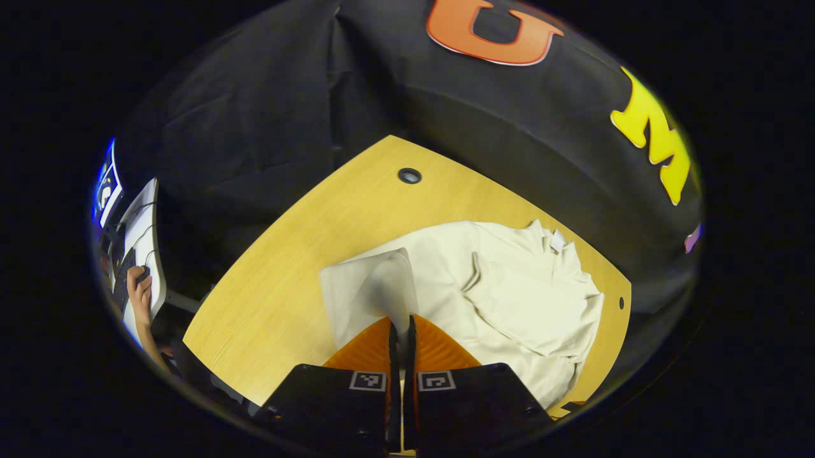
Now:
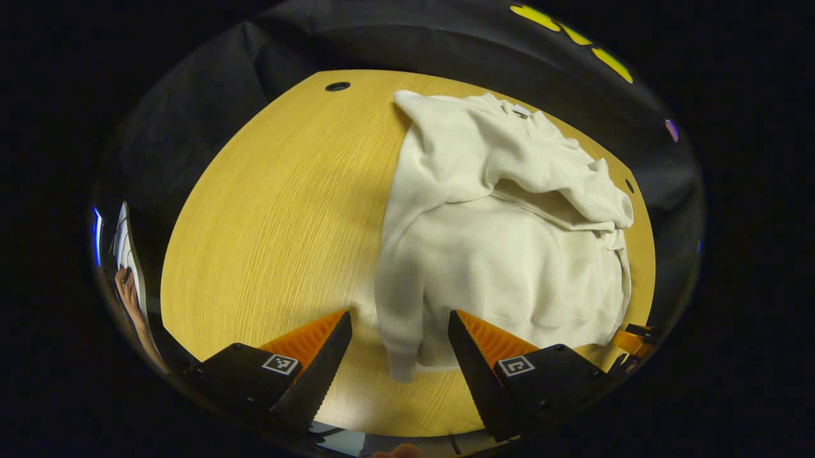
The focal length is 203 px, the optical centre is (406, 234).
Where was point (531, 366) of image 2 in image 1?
on the gripper
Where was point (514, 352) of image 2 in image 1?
on the gripper
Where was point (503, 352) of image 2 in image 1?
on the gripper
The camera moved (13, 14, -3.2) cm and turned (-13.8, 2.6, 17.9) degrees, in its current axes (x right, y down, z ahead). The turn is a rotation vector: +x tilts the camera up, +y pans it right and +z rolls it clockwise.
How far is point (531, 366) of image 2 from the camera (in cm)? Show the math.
Same point in image 1: it moves with the camera, so can't triangulate
Estimated depth ~ 5.7 cm
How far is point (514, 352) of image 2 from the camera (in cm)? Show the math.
Same point in image 1: it moves with the camera, so can't triangulate
Estimated depth ~ 7.8 cm
